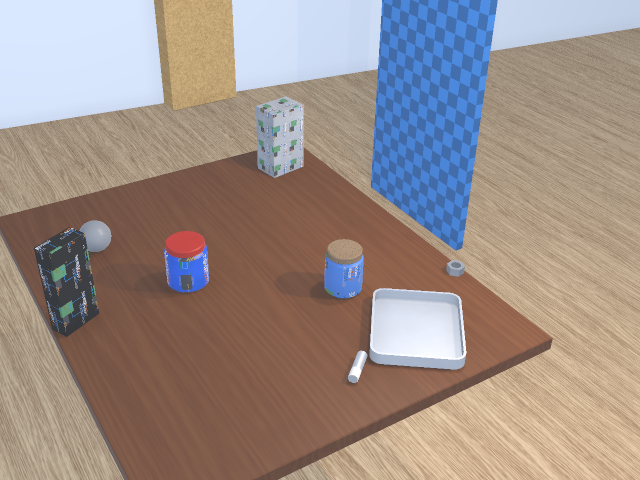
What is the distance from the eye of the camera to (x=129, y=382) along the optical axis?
1.320 meters

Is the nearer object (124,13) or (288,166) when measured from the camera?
(288,166)

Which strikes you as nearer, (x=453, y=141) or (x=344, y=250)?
(x=344, y=250)

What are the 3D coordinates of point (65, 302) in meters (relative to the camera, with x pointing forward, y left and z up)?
(1.382, 0.454, -0.112)

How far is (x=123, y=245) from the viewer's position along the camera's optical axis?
166.5cm

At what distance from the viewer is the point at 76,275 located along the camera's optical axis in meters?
1.385

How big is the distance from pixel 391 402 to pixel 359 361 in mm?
96

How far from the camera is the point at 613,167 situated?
343.4 centimetres

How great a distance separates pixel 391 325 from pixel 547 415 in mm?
952

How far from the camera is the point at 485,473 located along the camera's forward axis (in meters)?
2.012

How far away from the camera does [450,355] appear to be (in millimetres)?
1386

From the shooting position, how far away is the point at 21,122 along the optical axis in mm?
3678

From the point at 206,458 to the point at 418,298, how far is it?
21.28 inches

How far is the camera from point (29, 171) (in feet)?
10.873

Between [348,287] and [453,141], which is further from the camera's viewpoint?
[453,141]

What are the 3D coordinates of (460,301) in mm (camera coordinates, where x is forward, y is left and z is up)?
(1485, -269, -118)

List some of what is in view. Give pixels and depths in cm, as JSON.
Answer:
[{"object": "box", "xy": [67, 280], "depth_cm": 137.0}, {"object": "tray", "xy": [417, 329], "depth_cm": 144.4}]

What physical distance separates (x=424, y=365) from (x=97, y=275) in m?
0.686
